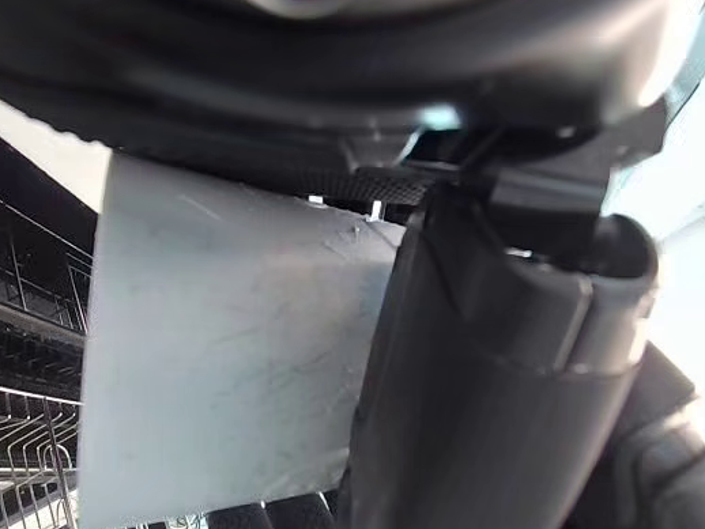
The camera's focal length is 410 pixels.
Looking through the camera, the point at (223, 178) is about 80 mm away.
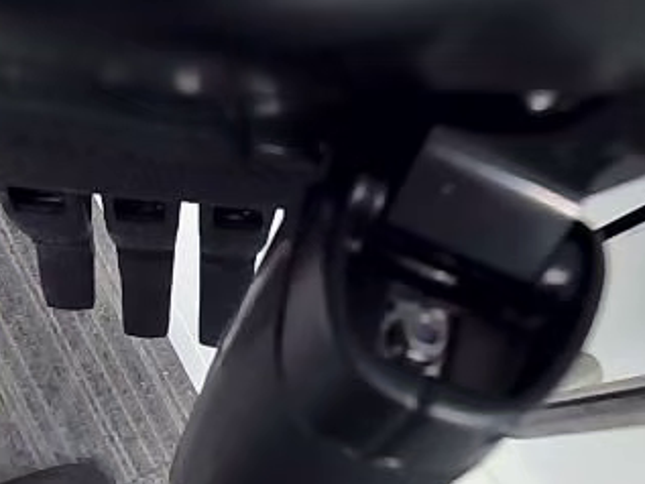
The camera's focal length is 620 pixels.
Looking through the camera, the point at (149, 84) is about 55 mm away.
